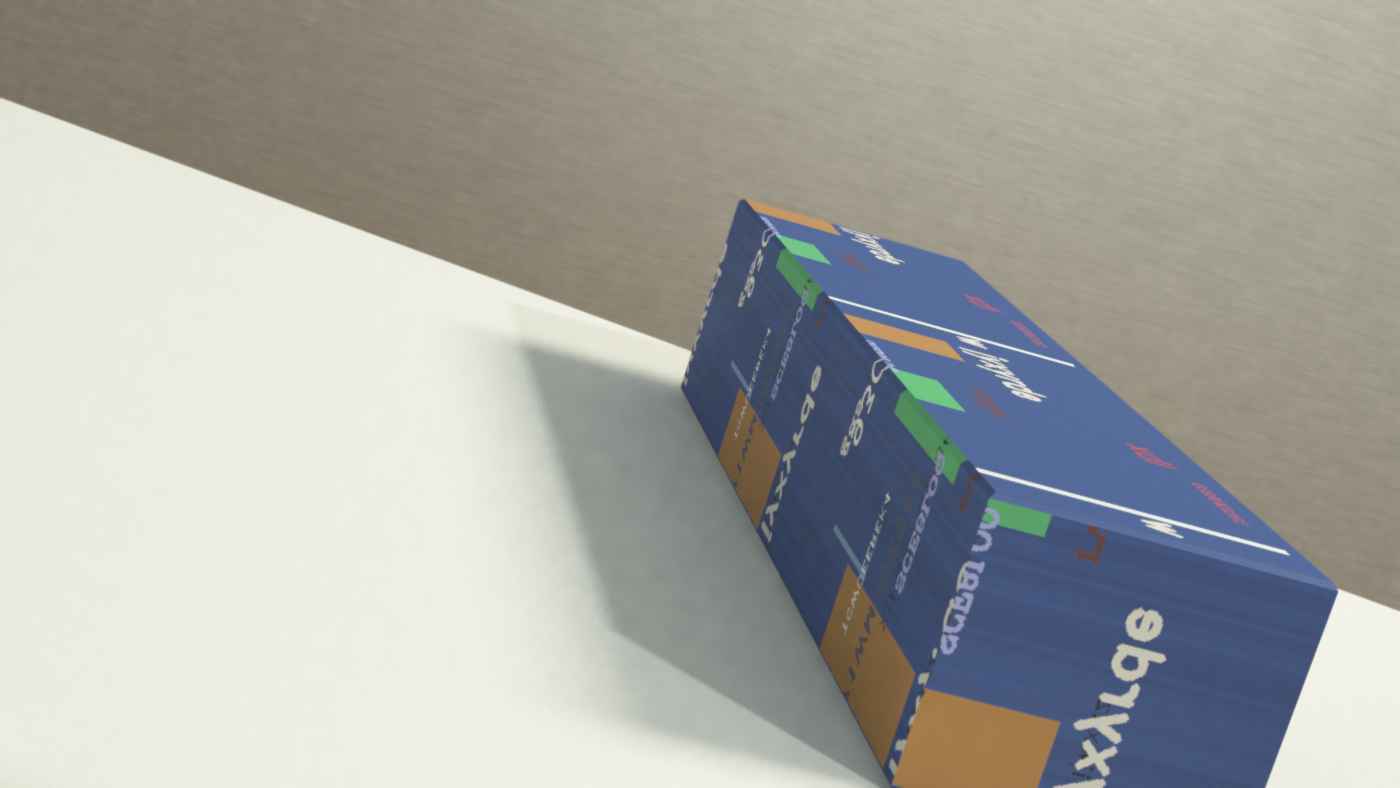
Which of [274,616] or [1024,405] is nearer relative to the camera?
[274,616]

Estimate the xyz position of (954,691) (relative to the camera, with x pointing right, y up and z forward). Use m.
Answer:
(0.031, -0.036, 0.318)

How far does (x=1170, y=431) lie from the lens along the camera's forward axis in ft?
10.53

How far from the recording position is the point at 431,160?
3.08m

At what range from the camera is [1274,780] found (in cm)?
37.5

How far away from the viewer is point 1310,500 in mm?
3240

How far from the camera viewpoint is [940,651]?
31.6cm

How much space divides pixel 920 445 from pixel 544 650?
56mm

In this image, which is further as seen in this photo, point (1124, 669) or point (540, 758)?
point (1124, 669)

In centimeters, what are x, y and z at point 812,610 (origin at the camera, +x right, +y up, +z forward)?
(1.6, -3.1, 37.5)

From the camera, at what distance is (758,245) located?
47.3 cm

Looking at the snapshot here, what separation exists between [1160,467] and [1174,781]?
0.05 m

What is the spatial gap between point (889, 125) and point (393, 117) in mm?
580

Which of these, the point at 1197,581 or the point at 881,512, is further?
the point at 881,512

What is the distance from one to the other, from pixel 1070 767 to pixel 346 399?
0.15 m

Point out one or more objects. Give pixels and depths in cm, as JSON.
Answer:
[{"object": "box", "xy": [990, 528], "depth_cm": 31.3}]

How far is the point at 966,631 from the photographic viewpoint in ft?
1.04

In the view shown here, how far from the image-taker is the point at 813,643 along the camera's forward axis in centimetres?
37.2
